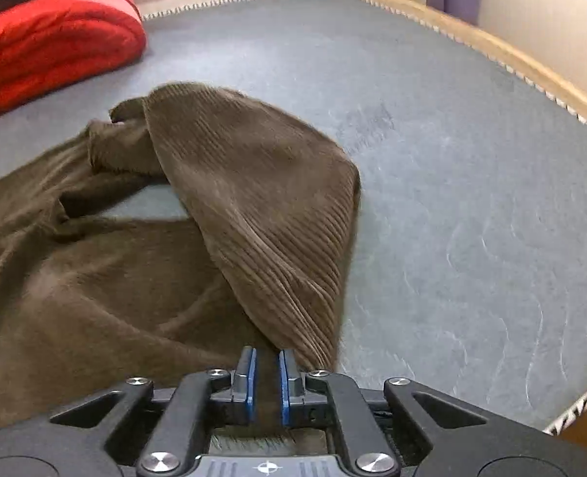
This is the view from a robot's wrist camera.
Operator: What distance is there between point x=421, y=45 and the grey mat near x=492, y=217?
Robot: around 0.657 metres
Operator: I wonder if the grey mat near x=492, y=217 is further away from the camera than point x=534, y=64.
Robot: no
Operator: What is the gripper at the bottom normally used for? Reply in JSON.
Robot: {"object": "gripper", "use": "grasping and moving objects"}
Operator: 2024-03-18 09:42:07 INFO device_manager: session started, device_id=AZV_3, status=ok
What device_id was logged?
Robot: AZV_3
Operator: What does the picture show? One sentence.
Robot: A robot gripper is above a brown piece of fabric lying partly folded on a grey surface.
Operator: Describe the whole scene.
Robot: A brown ribbed cloth lies crumpled and partly folded on a grey surface with a light, stitched-looking border. A bright red, rounded item sits in the upper left corner. A black gripper with two blue-edged fingers is visible at the bottom.
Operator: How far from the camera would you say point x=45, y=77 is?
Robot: around 0.689 metres
